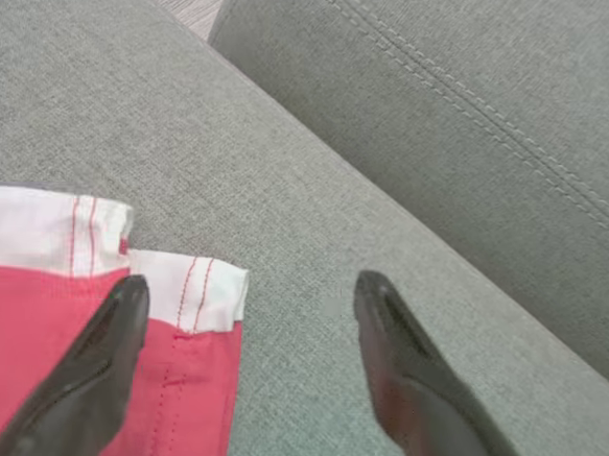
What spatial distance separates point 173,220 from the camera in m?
0.171

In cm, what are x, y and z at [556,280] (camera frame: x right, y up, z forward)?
(13.6, -2.9, 29.6)

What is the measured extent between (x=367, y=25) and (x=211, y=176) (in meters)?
0.160

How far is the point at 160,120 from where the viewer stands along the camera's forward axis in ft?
0.622

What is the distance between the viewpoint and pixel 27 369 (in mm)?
127

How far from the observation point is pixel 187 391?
14.1 centimetres

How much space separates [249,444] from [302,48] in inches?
9.33

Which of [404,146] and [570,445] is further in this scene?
[404,146]

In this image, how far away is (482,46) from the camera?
0.953ft

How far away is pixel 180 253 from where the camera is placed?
166mm

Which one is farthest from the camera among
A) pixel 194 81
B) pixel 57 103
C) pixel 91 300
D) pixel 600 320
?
pixel 600 320

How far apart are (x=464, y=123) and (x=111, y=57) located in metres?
0.184

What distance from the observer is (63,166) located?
0.167 meters

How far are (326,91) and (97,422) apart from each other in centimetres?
26.7

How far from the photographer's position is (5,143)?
0.536 ft

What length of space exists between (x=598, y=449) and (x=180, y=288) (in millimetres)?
158

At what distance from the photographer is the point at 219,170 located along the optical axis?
18.8 cm

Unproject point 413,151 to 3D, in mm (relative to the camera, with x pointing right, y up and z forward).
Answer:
(61, 43, 303)

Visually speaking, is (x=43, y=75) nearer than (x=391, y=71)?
Yes

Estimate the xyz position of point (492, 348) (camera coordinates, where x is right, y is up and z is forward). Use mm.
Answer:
(68, -44, 197)

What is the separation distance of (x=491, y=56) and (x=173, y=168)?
19.4cm

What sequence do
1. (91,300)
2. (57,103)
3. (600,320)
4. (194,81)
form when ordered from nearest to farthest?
1. (91,300)
2. (57,103)
3. (194,81)
4. (600,320)
